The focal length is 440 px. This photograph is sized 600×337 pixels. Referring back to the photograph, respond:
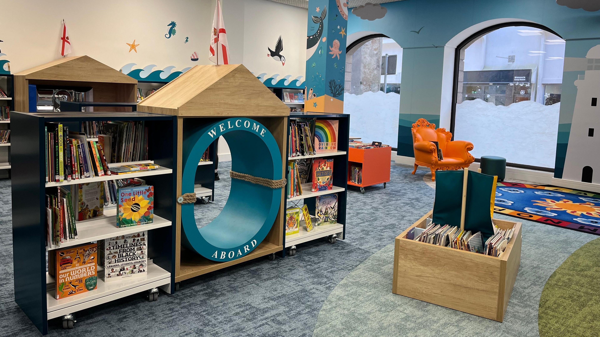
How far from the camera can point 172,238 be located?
119 inches

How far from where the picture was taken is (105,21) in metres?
7.93

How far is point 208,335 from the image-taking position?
8.50 feet

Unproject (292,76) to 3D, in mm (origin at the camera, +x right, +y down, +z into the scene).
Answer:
(-195, -2268, 10891)

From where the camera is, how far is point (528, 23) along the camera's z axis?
27.8 feet

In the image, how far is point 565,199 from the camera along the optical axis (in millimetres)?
6820

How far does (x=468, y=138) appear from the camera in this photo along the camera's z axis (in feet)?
31.6

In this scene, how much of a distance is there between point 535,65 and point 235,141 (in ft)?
23.4

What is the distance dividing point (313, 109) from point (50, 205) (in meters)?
5.00

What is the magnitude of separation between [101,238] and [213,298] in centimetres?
87

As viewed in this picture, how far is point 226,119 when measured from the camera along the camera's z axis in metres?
3.21

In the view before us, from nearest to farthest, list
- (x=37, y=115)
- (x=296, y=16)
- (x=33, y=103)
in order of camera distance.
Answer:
(x=37, y=115), (x=33, y=103), (x=296, y=16)

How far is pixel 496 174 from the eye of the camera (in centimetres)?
793

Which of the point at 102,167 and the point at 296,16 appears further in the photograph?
the point at 296,16

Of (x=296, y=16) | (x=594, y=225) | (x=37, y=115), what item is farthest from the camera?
(x=296, y=16)

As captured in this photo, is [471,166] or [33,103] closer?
[33,103]

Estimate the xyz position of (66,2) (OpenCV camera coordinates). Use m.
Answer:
(-3.93, -2.80, 7.45)

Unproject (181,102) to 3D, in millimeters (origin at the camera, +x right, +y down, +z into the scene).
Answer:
(-795, -442, 2971)

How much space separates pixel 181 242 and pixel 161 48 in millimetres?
6410

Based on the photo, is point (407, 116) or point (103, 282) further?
point (407, 116)

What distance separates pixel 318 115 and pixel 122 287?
7.26 ft

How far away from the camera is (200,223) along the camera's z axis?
4820 millimetres

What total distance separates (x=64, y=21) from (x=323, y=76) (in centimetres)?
452
